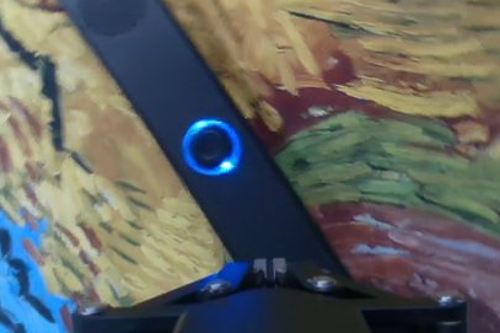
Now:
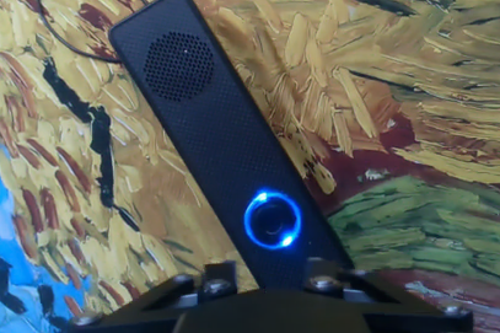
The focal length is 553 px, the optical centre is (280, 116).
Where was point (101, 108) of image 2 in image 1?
[47, 56]
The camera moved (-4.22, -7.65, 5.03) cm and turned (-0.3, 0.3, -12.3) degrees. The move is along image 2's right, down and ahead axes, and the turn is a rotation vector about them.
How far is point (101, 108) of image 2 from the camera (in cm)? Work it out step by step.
Same point in image 1: (47, 56)
Lens distortion: small
Without the rotation = (47, 56) rotated by (0.3, -0.3, 12.3) degrees = (62, 4)
Shift in y = 4 - 108 = -104 px
Pixels from centre = 4 - 116 = -112 px
Depth = (focal length * move down - pixels from centre * move ahead) / shift = (553 * (-7.65) - (-112) * 5.03) / (-104) = (-4230.45 - (-563.36)) / (-104) = -3667.09 / (-104) = 35.3 cm
